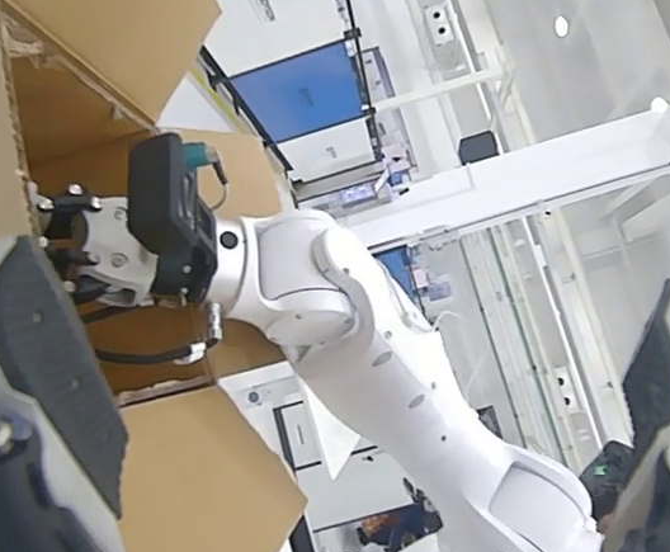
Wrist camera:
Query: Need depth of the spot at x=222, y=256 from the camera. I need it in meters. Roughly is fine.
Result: Seen from the camera, the spot at x=222, y=256 lies at a depth of 0.45 m.
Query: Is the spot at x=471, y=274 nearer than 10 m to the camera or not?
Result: Yep
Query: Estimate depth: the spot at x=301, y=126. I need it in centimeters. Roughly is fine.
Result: Along the camera's viewing axis, the spot at x=301, y=126 is 506 cm out.
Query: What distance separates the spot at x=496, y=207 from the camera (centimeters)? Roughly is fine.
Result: The camera is separated from the spot at x=496, y=207 by 571 cm.
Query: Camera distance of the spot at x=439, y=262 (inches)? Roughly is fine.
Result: The z-distance from the camera to the spot at x=439, y=262 is 286 in.
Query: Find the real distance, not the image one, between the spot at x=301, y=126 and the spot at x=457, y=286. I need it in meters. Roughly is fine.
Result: The distance from the spot at x=301, y=126 to the spot at x=457, y=286 is 3.11 m.
